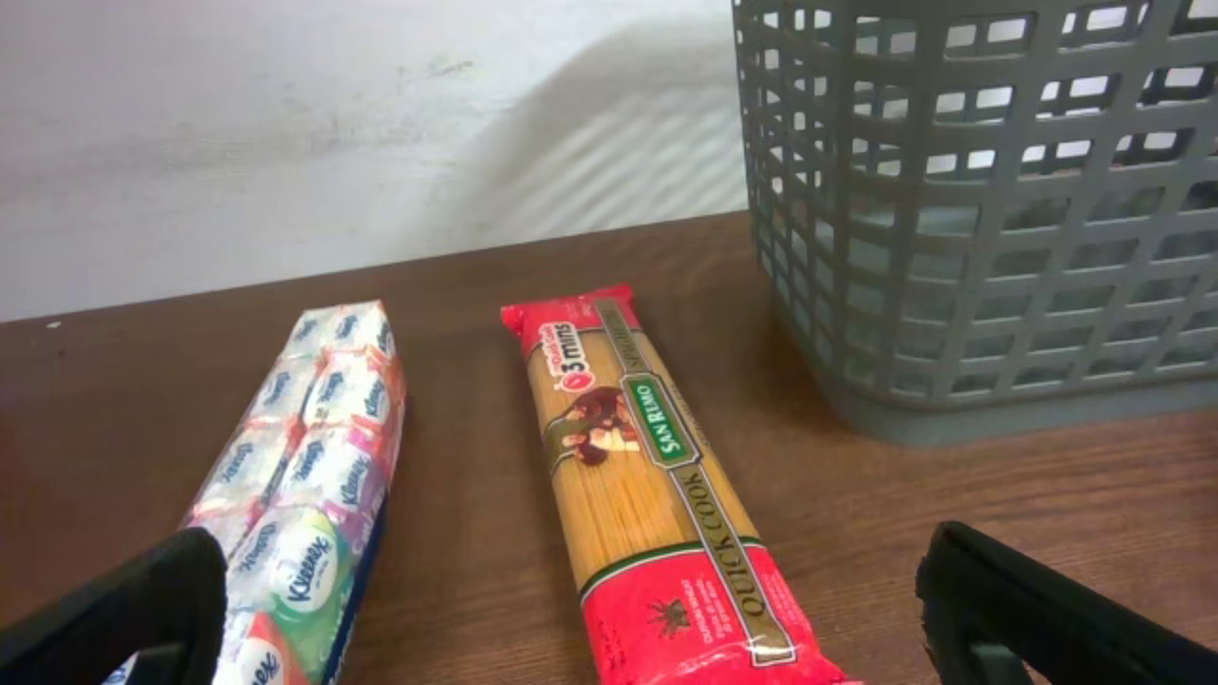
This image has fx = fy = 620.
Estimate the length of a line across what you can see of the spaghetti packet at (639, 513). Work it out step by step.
True span ≈ 8.3 cm
Edge pixels: (569, 553), (721, 469)
Span in the image = √((721 - 569)² + (553 - 469)²) = 174 px
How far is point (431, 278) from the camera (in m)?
0.576
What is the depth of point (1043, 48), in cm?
20.2
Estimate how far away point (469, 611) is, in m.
0.282
